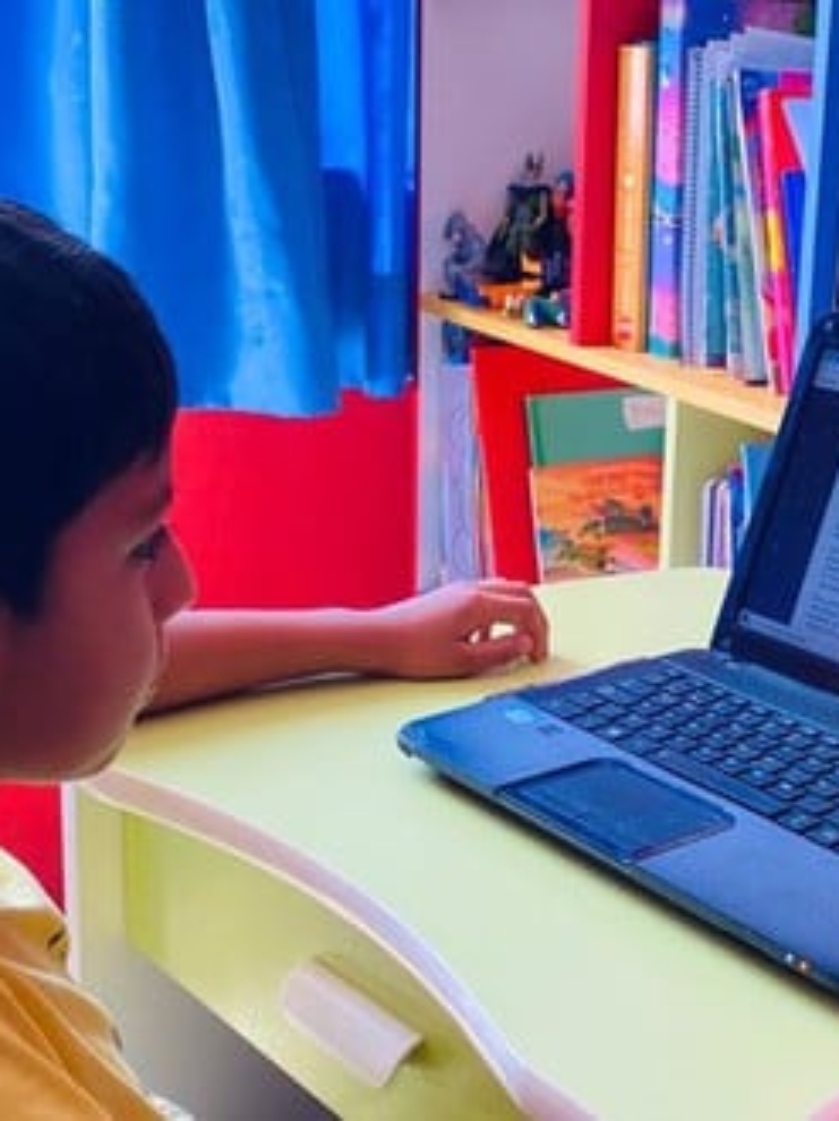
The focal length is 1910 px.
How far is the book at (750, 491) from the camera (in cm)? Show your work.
Opposite edges: (755, 439), (739, 558)
Actual size ≈ 9.4 cm
Size in the image = √((755 − 739)² + (558 − 439)²) = 120 px
Depth = focal length × actual size ÷ size in the image = 1910 × 9.4 ÷ 120 = 149.6 cm
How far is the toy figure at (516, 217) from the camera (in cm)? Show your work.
Opposite edges: (530, 151), (508, 282)
Actual size ≈ 12.3 cm
Size in the image = √((530 − 508)² + (282 − 151)²) = 133 px
Depth = focal length × actual size ÷ size in the image = 1910 × 12.3 ÷ 133 = 176.6 cm
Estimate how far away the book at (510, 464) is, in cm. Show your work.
Opposite edges: (566, 363), (491, 576)
Actual size ≈ 20.7 cm
Size in the image = √((566 − 491)² + (576 − 363)²) = 226 px
Depth = focal length × actual size ÷ size in the image = 1910 × 20.7 ÷ 226 = 174.9 cm
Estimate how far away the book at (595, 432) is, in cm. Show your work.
Opposite edges: (528, 432), (664, 419)
Actual size ≈ 12.7 cm
Size in the image = √((664 − 528)² + (432 − 419)²) = 137 px
Depth = focal length × actual size ÷ size in the image = 1910 × 12.7 ÷ 137 = 177.1 cm
